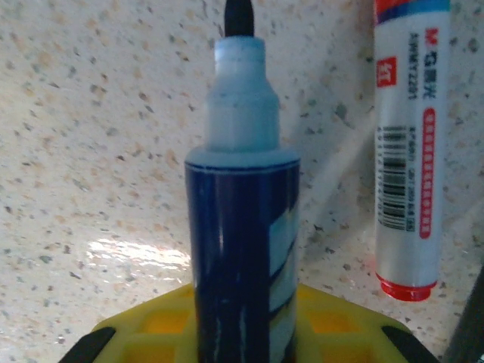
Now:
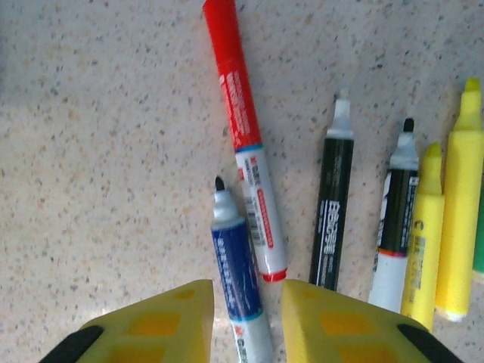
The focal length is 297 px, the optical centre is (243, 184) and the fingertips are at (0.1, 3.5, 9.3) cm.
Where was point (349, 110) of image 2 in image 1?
out of view
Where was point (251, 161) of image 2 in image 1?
[426, 40]
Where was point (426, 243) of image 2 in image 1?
out of view
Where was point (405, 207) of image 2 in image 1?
out of view
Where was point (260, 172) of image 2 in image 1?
[440, 66]
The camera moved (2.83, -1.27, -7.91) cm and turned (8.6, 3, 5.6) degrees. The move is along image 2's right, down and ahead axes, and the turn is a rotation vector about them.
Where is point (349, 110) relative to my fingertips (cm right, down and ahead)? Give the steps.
In image 1: out of view, so can't triangulate
Depth by eye ≈ 14.8 cm
Right of the camera = (x − centre x) × depth / focal length = (349 − 243) × 14.8 / 297 = 5.3 cm
Down from the camera = (y − centre y) × depth / focal length = (110 − 184) × 14.8 / 297 = -3.7 cm
Offset = (right, down, depth) − fingertips = (5.3, -3.7, 14.8) − (0.1, 3.5, 9.3) = (5.2, -7.2, 5.5) cm
Between the fingers? no
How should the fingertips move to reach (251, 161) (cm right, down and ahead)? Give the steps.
In image 1: (426, 40)
Lens distortion: small
Without the rotation = (426, 40) rotated by (-8.6, -3, -5.6) degrees = (384, 80)
Shift in x = 384 − 251 = 133 px
Pixels from centre = 384 − 243 = 141 px
Depth = (focal length × move right − pixels from centre × move ahead) / shift = (297 × 2.83 − 141 × (-7.91)) / 133 = (840.51 − (-1115.31)) / 133 = 1955.82 / 133 = 14.7 cm
Right of the camera = (x − centre x) × depth / focal length = (251 − 243) × 14.7 / 297 = 0.4 cm
Down from the camera = (y − centre y) × depth / focal length = (161 − 184) × 14.7 / 297 = -1.1 cm
Offset = (right, down, depth) − fingertips = (0.4, -1.1, 14.7) − (0.1, 3.5, 9.3) = (0.3, -4.6, 5.4) cm
Between the fingers? no
